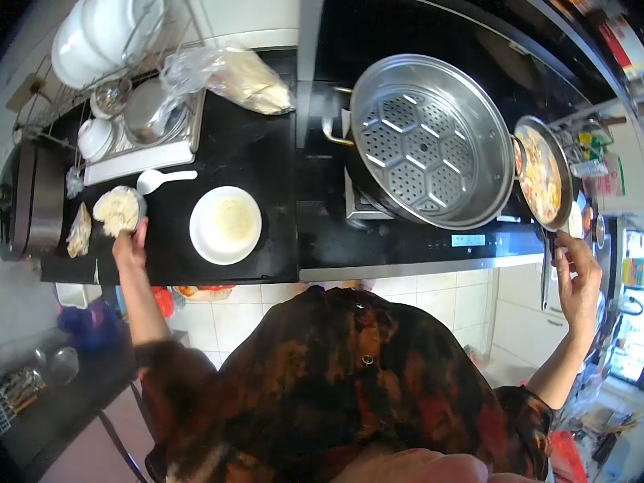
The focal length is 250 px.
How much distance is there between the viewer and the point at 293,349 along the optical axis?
0.26 m

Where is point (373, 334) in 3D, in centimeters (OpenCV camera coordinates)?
(6.2, 11.2, 28.1)

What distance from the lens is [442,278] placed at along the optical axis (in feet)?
4.44

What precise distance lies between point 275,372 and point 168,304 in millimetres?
970

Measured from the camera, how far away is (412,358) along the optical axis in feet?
0.81

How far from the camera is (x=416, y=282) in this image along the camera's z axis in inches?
52.33

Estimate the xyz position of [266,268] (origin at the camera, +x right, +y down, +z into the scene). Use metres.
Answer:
(-0.124, 0.061, 0.545)

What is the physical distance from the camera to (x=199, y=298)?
1.06 meters

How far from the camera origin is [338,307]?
327 millimetres

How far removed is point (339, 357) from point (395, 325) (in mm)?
86

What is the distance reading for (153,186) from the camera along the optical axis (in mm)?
467

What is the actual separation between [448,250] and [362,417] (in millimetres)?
501

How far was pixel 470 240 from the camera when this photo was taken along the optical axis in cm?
57.2

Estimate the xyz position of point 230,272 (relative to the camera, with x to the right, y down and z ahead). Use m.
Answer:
(-0.212, 0.070, 0.543)

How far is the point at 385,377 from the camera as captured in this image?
226mm
